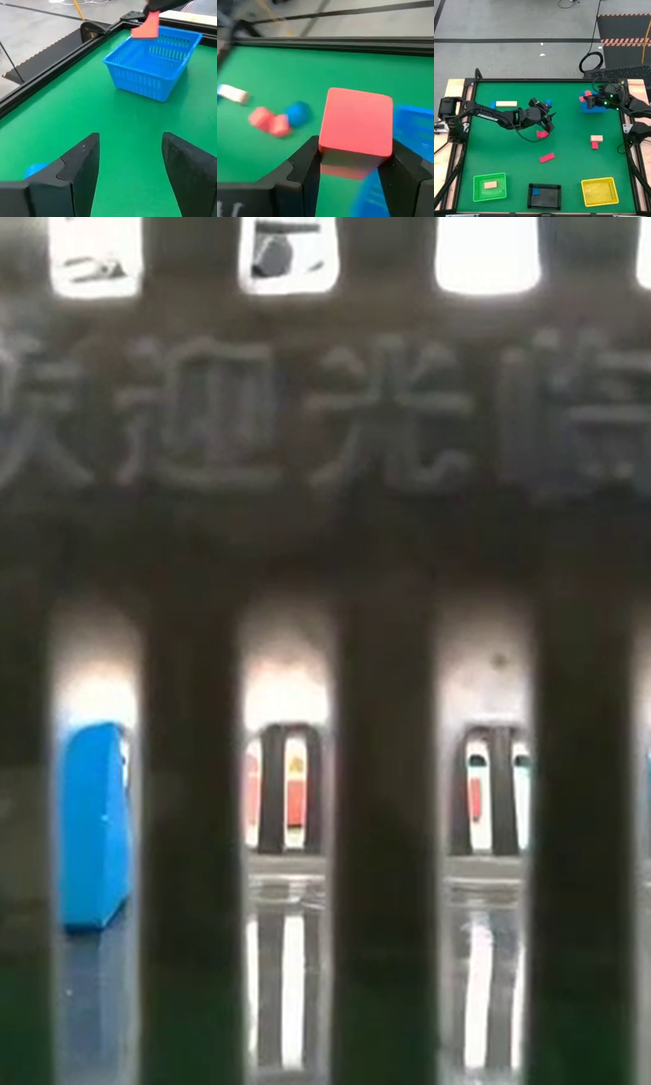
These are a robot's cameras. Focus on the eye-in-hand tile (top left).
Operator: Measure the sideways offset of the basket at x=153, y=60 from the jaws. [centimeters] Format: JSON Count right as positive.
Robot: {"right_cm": 6.9}
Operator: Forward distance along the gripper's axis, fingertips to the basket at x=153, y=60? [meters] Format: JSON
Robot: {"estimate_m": 0.297}
